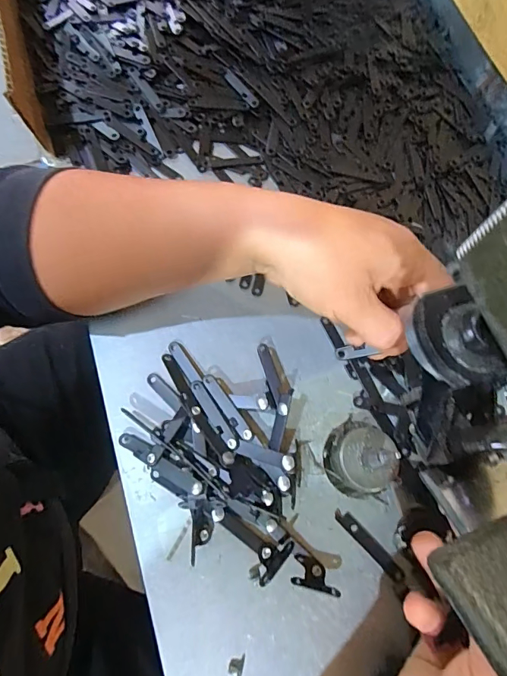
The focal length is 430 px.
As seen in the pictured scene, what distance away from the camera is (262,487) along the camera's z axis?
267 millimetres

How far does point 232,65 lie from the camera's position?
37.6 centimetres

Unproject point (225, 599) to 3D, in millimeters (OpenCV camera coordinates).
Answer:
(-15, 154, 263)

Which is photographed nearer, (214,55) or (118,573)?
(214,55)

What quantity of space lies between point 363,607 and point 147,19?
502mm

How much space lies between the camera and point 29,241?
24.3cm

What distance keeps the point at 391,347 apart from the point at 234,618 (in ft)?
0.60

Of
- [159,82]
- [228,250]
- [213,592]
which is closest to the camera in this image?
[228,250]

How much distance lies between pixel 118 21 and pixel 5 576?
17.85 inches

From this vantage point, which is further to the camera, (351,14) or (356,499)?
(351,14)

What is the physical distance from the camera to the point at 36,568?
14.22 inches

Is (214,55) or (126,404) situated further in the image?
(214,55)

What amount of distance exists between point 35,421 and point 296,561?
33.0 cm

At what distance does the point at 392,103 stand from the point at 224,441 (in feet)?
1.09

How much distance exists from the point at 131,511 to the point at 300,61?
390 mm

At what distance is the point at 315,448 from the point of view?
291 millimetres

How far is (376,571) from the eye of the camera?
26.9 cm

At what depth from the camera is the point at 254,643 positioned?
255mm

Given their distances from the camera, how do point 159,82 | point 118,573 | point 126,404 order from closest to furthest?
1. point 126,404
2. point 159,82
3. point 118,573

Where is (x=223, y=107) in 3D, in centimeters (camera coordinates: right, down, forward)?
(-2.5, -20.5, 36.9)

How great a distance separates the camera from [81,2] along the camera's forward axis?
0.39m

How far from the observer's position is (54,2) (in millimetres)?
388

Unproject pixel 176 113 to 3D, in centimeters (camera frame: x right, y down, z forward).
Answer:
(-6.5, -19.6, 36.4)
